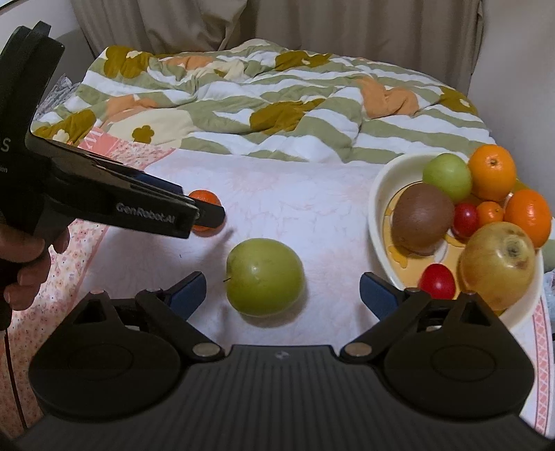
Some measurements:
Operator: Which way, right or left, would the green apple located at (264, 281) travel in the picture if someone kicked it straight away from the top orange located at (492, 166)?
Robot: left
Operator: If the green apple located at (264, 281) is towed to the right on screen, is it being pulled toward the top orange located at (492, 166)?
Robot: yes
